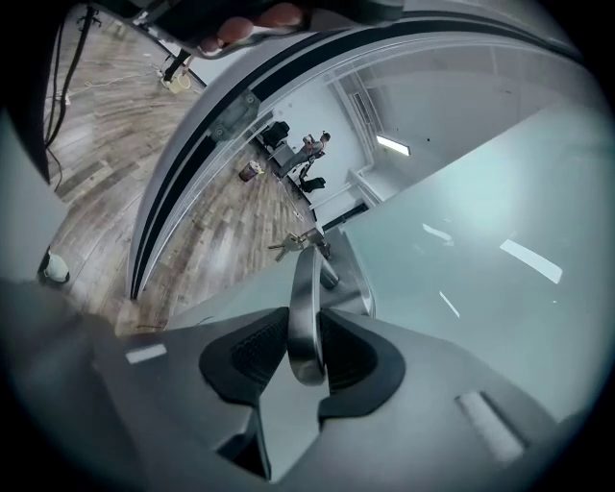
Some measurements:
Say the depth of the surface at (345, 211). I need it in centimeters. About 427 centimetres
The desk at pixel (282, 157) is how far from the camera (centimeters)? About 361 centimetres
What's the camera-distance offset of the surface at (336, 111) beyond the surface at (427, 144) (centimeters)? About 94 centimetres
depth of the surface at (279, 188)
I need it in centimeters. About 307 centimetres
